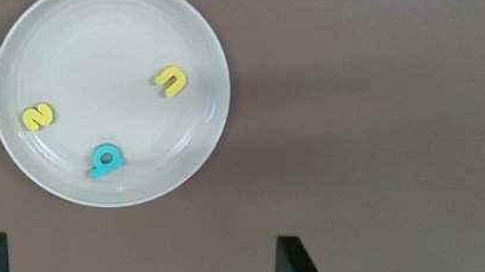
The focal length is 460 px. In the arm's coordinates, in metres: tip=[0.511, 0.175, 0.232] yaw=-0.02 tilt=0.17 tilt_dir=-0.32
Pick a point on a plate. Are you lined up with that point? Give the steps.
Plate: pixel (111, 88)
Where the gripper would land: (117, 103)
Offset right in the picture ≈ -0.005 m
Offset up in the picture ≈ 0.013 m
Picture right, in the arm's axes = (cos(yaw), sin(yaw)) = (cos(-0.02), sin(-0.02)) = (1.000, -0.020)
Picture up, in the arm's axes = (-sin(yaw), cos(yaw)) = (0.020, 1.000)
Move = offset right × picture right + offset up × picture up = -0.005 × (1.000, -0.020) + 0.013 × (0.020, 1.000) = (-0.005, 0.013) m
New position = tip + move = (0.511, 0.175) + (-0.005, 0.013) = (0.506, 0.188) m
Length of the move = √((-0.005)² + 0.013²) = 0.014 m
Lined up (within 0.02 m)? 0.014 < 0.02, so yes
